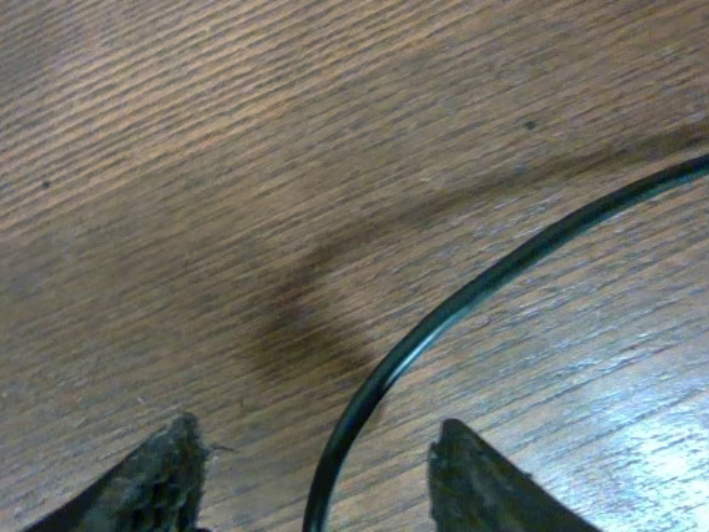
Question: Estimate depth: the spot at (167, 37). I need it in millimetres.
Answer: ~121 mm

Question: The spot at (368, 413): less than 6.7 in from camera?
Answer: yes

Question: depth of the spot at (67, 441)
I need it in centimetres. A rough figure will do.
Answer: ~12 cm

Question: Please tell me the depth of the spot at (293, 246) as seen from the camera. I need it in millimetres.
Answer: ~120 mm

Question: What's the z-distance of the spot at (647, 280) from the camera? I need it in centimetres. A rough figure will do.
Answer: ~12 cm

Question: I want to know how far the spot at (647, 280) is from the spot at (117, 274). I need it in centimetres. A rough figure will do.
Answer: ~13 cm

